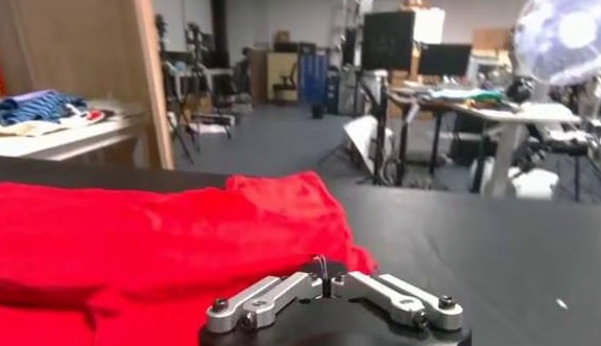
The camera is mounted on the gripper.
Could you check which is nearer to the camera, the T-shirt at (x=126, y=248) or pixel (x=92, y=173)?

The T-shirt at (x=126, y=248) is closer to the camera.

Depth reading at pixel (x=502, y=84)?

Around 2.60 metres.

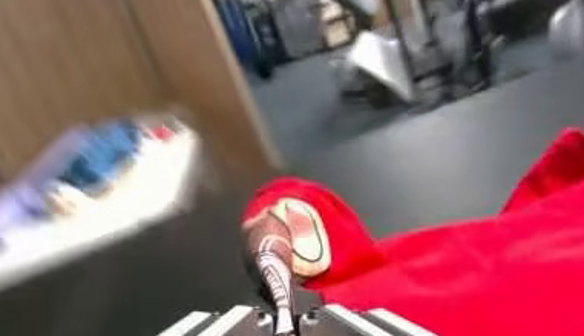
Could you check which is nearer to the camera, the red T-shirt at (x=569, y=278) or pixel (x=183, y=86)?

The red T-shirt at (x=569, y=278) is closer to the camera.

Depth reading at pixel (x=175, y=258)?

Around 0.46 metres.

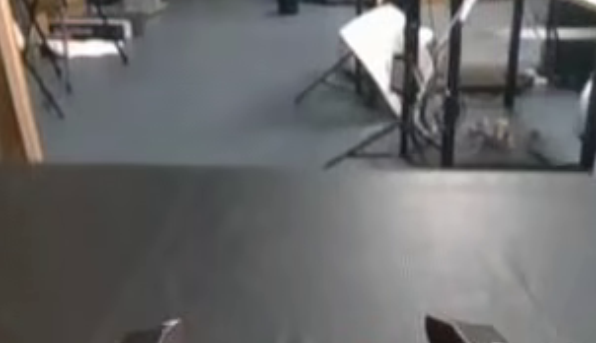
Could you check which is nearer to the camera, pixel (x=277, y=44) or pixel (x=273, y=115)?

Pixel (x=273, y=115) is closer to the camera.

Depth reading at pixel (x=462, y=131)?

Around 2.84 metres.

